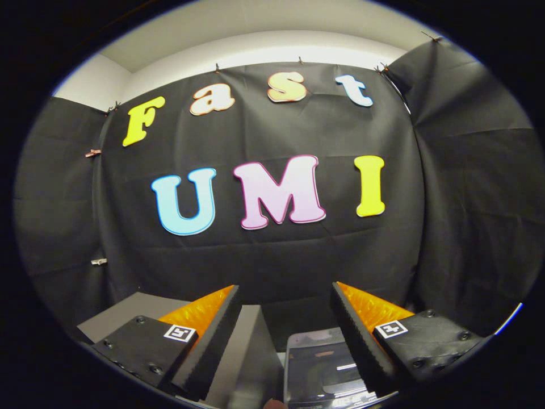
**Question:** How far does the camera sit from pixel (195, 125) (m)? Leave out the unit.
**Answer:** 0.718

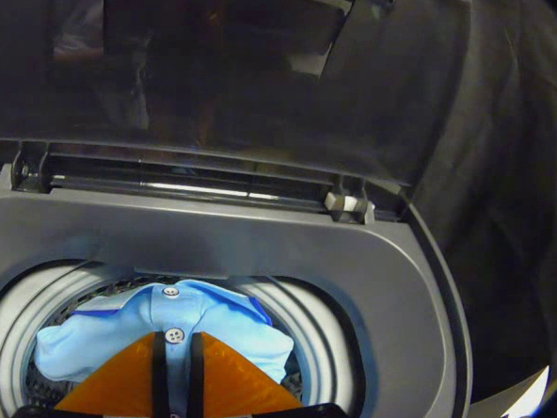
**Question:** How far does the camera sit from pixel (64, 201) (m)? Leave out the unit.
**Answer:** 0.152

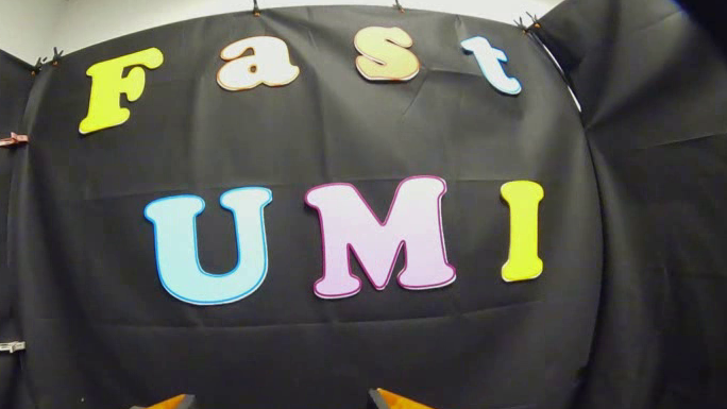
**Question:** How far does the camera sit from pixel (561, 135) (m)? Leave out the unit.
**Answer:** 0.967

